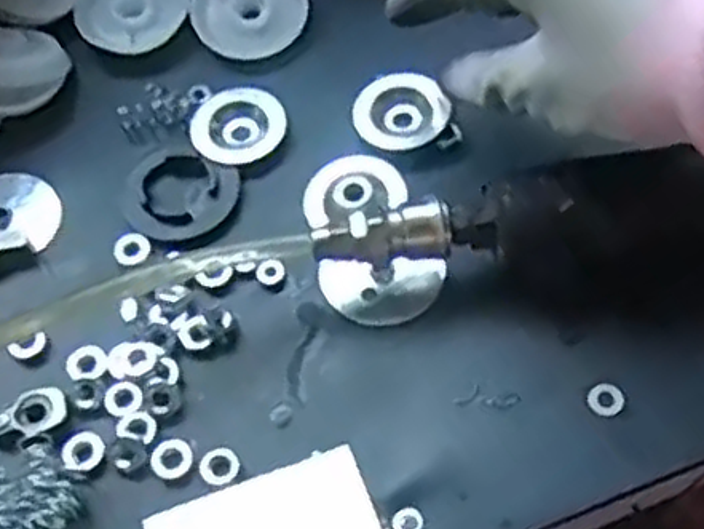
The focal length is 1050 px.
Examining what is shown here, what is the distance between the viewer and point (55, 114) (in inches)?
17.65

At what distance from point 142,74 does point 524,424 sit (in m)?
0.223

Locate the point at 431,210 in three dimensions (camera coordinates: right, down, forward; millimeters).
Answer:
(28, -19, 368)

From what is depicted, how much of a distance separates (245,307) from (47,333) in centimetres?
7.4

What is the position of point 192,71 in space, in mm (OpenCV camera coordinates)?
(-68, -82, 453)

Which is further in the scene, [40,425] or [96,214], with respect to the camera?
[96,214]

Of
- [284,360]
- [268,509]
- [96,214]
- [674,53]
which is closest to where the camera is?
[674,53]

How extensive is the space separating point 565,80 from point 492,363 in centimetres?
10.4

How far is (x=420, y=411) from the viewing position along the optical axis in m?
0.364

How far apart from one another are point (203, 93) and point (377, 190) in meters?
0.094

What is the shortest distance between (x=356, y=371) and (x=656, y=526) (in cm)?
13.2

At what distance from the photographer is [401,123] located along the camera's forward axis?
0.431 m

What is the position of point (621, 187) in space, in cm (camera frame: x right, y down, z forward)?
(9.6, -2.7, 37.5)

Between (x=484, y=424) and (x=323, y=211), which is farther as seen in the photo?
(x=323, y=211)

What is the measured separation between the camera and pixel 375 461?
1.168ft

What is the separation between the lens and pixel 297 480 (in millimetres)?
352

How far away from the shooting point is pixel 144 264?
40.2 cm

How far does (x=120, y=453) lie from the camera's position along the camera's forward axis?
361mm

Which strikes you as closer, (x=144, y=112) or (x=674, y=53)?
(x=674, y=53)

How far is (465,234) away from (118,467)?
14.6 cm

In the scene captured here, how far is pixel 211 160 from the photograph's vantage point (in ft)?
1.397

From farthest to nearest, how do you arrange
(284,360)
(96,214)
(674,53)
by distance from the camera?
(96,214) > (284,360) > (674,53)

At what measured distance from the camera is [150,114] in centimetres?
44.2
